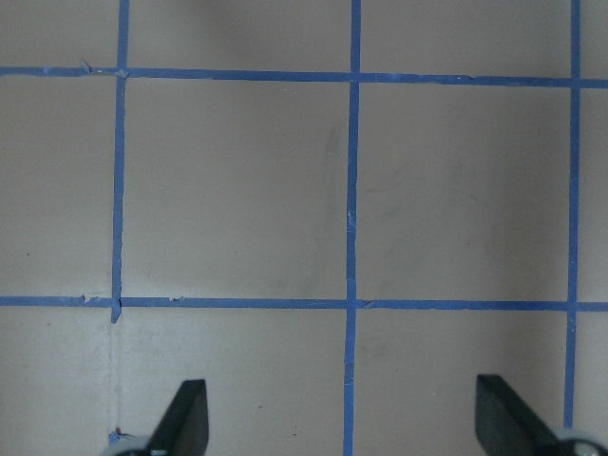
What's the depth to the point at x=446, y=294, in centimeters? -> Estimated at 46.9 centimeters.
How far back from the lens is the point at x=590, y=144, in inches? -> Estimated at 18.5 inches.
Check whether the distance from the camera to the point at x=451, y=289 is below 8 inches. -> no
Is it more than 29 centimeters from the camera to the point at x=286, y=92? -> yes
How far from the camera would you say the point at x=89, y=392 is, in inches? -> 18.1 inches or so.
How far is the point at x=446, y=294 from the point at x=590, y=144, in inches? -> About 8.8 inches apart.
